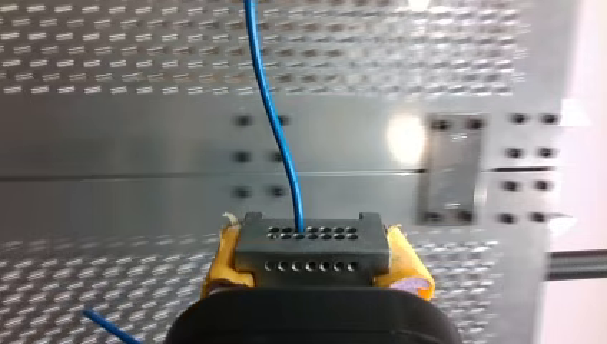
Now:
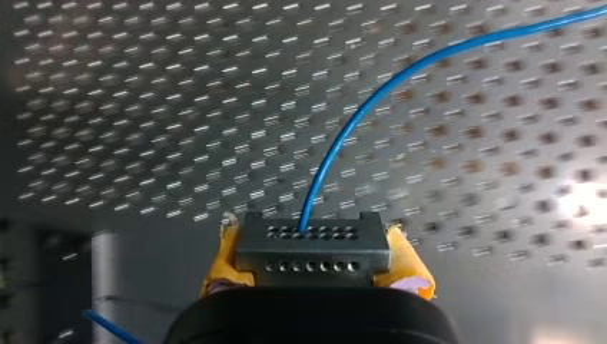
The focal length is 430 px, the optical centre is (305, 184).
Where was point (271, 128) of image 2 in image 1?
out of view
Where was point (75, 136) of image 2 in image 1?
out of view
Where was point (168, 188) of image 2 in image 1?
out of view
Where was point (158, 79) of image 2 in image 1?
out of view
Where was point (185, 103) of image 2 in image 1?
out of view
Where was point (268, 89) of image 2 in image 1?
out of view
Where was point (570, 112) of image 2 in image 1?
out of view
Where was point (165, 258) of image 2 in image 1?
out of view
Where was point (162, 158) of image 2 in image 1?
out of view
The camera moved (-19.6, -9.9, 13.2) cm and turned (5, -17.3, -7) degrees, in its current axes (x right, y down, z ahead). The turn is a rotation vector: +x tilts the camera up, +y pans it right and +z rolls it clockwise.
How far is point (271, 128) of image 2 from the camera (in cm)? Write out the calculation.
Match in image 1: out of view, so can't triangulate
Depth ≈ 27.8 cm
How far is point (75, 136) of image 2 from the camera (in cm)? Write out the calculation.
Match in image 1: out of view, so can't triangulate
Depth ≈ 30.8 cm
